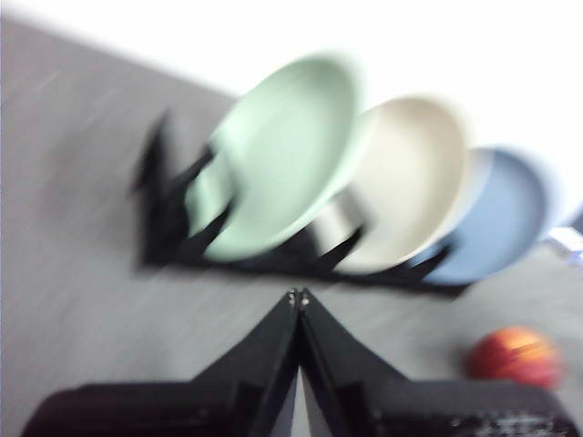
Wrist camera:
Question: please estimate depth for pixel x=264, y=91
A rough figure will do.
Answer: Its depth is about 421 millimeters.

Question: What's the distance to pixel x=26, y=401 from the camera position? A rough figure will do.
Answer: I'd estimate 231 millimeters.

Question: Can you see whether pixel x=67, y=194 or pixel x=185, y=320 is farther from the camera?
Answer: Pixel x=67, y=194, it's more distant.

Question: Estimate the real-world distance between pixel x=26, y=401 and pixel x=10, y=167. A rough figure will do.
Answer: Roughly 229 millimeters.

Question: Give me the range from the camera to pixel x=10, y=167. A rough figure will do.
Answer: Pixel x=10, y=167 sits about 371 millimeters away.

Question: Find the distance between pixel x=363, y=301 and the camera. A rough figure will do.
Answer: It's roughly 464 millimeters from the lens.

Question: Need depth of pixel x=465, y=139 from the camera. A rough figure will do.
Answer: Looks like 373 millimeters.

